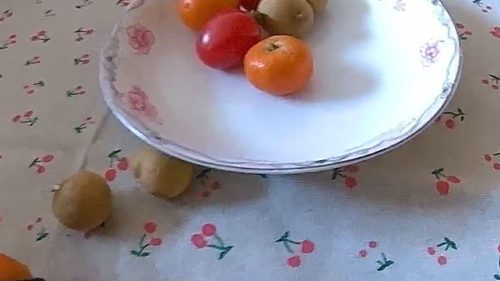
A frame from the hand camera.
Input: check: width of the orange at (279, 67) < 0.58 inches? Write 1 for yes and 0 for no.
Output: 0
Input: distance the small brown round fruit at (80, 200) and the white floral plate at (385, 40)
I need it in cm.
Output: about 18.5 centimeters
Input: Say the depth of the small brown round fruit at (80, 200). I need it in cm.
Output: about 20.3 centimeters
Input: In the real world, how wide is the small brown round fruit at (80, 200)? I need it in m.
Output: about 0.029 meters
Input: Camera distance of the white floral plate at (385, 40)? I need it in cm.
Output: about 23.2 centimeters
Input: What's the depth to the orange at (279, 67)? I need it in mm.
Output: about 213 millimeters
